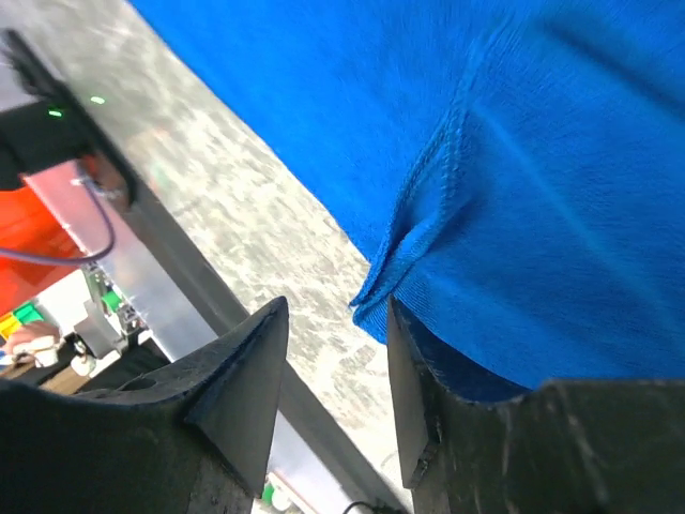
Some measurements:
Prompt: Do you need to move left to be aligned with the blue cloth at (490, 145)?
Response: nope

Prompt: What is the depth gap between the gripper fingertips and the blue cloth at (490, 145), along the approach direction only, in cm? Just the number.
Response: 2.7

